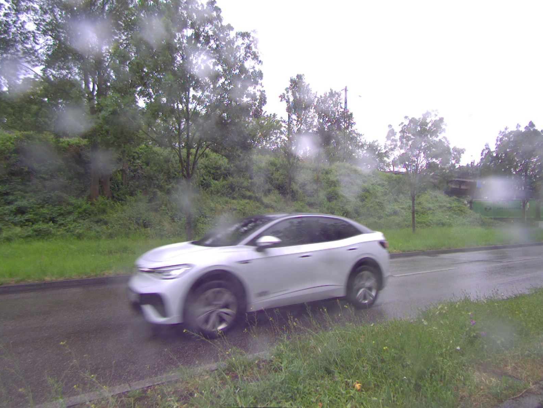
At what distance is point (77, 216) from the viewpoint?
14666mm

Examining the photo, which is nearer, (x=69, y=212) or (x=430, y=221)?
(x=69, y=212)

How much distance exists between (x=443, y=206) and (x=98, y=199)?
97.9 ft

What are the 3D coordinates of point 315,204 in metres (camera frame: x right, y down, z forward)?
(3.18, 0.07, 24.50)

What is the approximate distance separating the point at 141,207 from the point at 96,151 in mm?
3534

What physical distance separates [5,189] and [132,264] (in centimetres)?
1118

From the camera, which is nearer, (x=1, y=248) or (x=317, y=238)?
(x=317, y=238)

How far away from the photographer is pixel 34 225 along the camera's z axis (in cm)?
1281

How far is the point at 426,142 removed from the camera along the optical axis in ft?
65.4

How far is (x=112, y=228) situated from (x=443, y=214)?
2461cm

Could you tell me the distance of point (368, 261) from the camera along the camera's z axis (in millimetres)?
5812

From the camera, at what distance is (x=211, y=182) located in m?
21.3

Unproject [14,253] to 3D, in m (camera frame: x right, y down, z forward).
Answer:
(-7.54, 1.39, 9.56)

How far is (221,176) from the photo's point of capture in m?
23.5

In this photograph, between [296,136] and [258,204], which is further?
[296,136]

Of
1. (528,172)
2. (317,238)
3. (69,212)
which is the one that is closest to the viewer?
(317,238)

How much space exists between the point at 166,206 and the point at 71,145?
6.98m

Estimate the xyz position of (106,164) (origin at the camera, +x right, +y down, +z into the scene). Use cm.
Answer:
(-877, -201, 1744)

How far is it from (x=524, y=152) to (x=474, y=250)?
15.0m

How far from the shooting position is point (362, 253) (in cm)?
576

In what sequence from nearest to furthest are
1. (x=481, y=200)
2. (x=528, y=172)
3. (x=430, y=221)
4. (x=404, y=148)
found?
(x=404, y=148), (x=430, y=221), (x=528, y=172), (x=481, y=200)

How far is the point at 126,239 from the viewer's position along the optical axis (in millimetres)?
13474

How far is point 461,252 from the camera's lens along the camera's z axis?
17243mm
